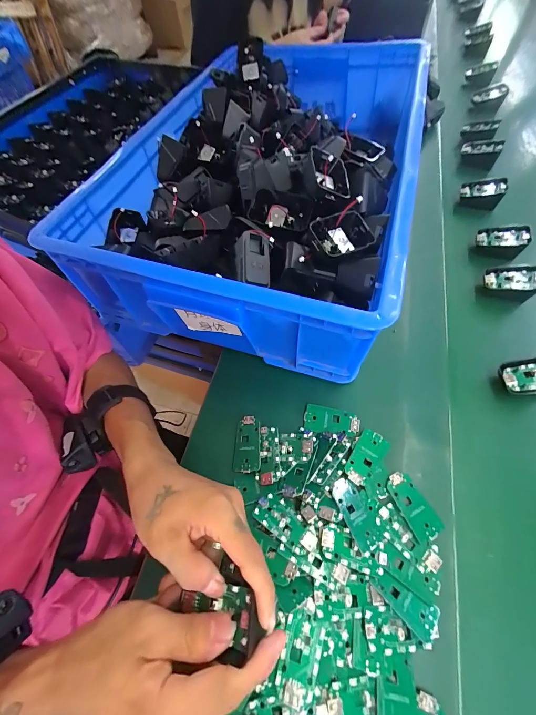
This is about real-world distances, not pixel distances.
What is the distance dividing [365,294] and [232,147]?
0.355 metres

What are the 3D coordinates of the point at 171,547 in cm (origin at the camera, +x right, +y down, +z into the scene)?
(-6.9, 13.5, 21.1)

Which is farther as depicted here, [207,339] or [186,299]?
[207,339]

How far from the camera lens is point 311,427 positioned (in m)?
0.356

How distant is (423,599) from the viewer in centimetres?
26.4

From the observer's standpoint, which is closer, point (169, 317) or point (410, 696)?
point (410, 696)

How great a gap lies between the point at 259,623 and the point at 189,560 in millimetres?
61

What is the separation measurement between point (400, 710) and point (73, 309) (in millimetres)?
485

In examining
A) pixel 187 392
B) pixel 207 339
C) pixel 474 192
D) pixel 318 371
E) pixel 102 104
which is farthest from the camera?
pixel 187 392

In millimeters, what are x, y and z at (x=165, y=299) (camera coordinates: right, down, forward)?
(-110, -62, 318)

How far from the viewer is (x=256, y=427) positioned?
13.96 inches

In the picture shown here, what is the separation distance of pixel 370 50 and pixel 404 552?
0.805 meters

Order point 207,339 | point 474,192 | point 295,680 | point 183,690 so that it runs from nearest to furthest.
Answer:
point 183,690
point 295,680
point 207,339
point 474,192

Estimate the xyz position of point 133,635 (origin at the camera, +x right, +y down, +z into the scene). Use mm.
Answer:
(-85, 175, 187)

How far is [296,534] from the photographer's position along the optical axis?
282mm

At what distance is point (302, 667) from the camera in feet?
0.758

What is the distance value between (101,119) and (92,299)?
2.147ft

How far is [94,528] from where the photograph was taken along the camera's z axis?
0.367 metres

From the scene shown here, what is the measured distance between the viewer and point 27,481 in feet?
1.004

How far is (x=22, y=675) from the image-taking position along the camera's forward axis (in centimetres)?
18.9

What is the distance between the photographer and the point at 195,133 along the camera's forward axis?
1.592 feet

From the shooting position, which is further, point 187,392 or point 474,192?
point 187,392

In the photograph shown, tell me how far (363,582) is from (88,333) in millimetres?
395
